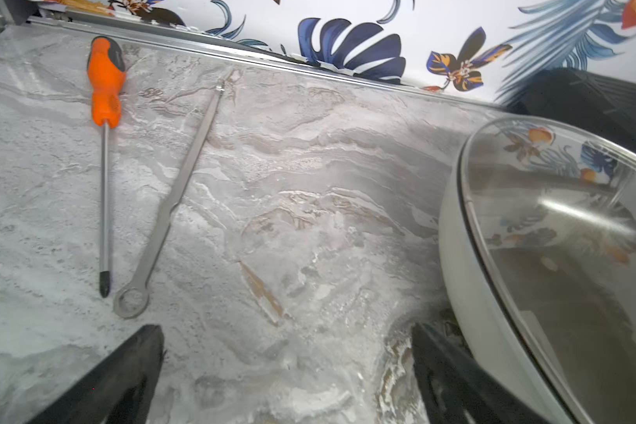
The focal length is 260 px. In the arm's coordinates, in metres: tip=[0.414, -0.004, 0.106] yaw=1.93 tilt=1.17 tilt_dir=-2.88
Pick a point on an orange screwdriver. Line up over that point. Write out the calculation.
Orange screwdriver: pixel (105, 79)
Spot straight below the gripper: (255, 375)
Offset right in the picture: about -0.165 m
Offset up in the picture: about 0.217 m
Picture right, in the arm's axes = (cos(yaw), sin(yaw)) = (cos(1.93), sin(1.93)) = (-0.352, 0.936)
Picture up, in the arm's axes = (-sin(yaw), cos(yaw)) = (-0.936, -0.352)
Move = offset right * picture right + offset up * picture up = -0.165 * (-0.352, 0.936) + 0.217 * (-0.936, -0.352) = (-0.145, -0.231) m
New position = tip + move = (0.414, -0.004) + (-0.145, -0.231) = (0.269, -0.235) m
Length of the move = sqrt((-0.145)^2 + (-0.231)^2) = 0.273 m
Lined up to begin with (within 0.02 m)? 0.273 >= 0.02, so no
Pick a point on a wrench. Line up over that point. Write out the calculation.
Wrench: pixel (171, 201)
Spot straight below the gripper: (255, 375)
Offset right in the picture: about -0.079 m
Offset up in the picture: about 0.110 m
Picture right, in the arm's axes = (cos(yaw), sin(yaw)) = (cos(1.93), sin(1.93)) = (-0.352, 0.936)
Picture up, in the arm's axes = (-sin(yaw), cos(yaw)) = (-0.936, -0.352)
Move = offset right * picture right + offset up * picture up = -0.079 * (-0.352, 0.936) + 0.110 * (-0.936, -0.352) = (-0.075, -0.113) m
New position = tip + move = (0.414, -0.004) + (-0.075, -0.113) = (0.339, -0.117) m
Length of the move = sqrt((-0.075)^2 + (-0.113)^2) = 0.136 m
Lined up to begin with (within 0.02 m)? 0.136 >= 0.02, so no
